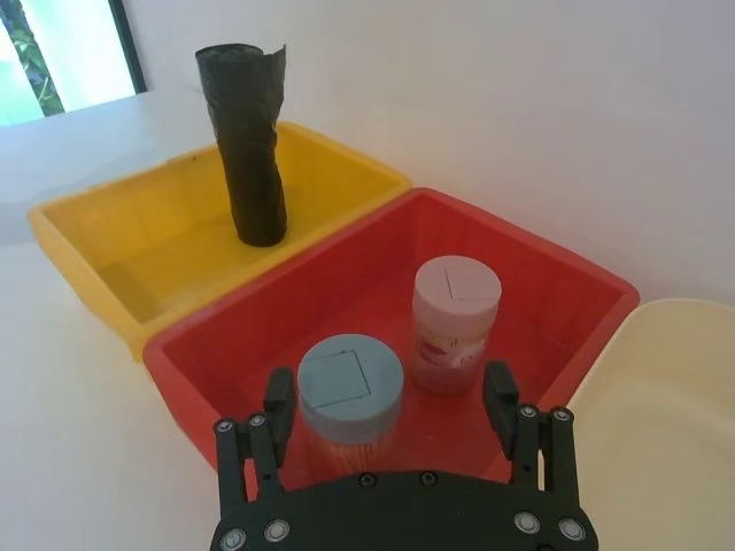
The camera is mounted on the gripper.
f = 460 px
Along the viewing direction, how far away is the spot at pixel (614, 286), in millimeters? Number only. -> 281
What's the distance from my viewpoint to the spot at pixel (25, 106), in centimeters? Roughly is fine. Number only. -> 199
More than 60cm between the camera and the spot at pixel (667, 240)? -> Nope.
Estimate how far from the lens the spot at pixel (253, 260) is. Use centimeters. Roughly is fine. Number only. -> 40
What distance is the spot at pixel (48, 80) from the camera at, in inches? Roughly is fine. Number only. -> 80
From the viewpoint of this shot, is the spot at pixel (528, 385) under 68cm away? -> Yep.
